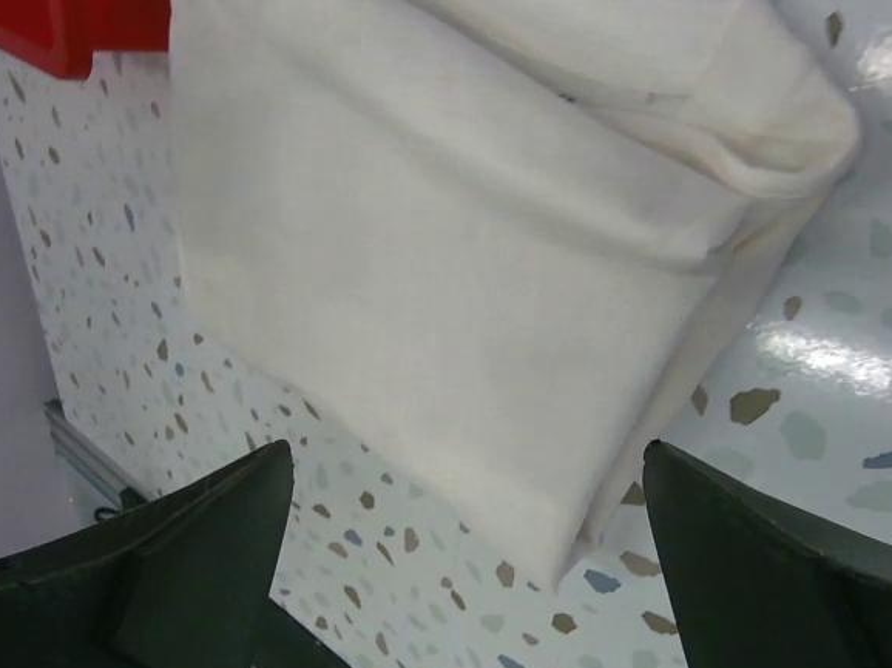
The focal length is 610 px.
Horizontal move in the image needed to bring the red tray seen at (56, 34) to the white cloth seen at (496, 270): right.
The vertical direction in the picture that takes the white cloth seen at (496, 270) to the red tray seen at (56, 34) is up.
